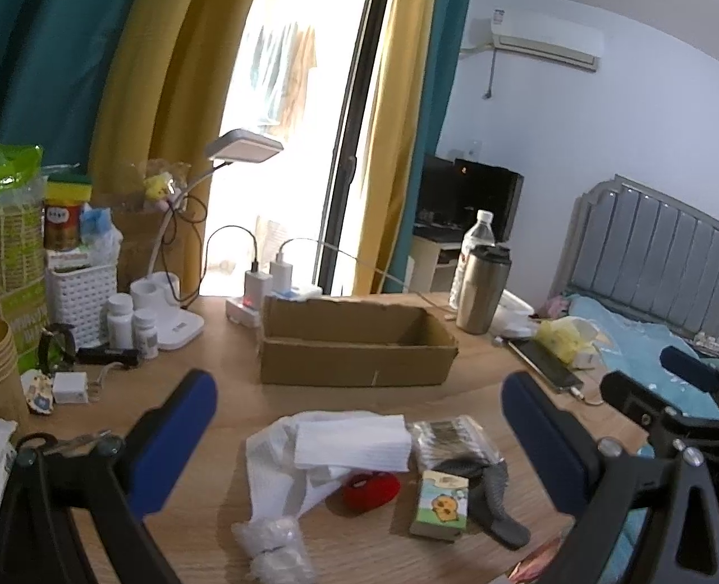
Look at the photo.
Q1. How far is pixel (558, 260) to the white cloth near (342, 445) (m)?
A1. 2.33 meters

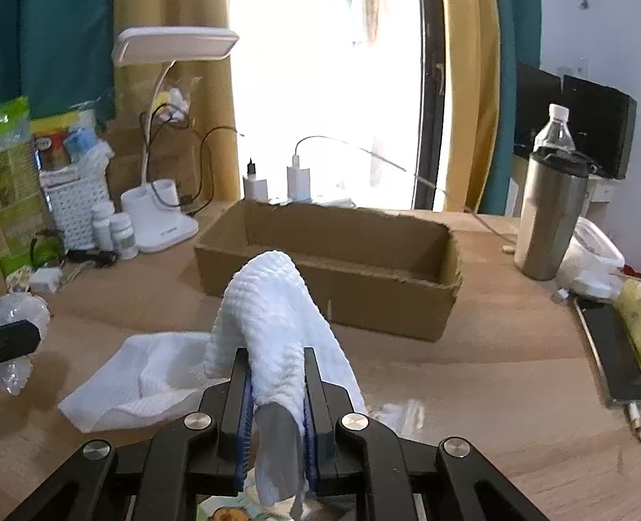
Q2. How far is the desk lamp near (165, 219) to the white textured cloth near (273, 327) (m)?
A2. 0.43 meters

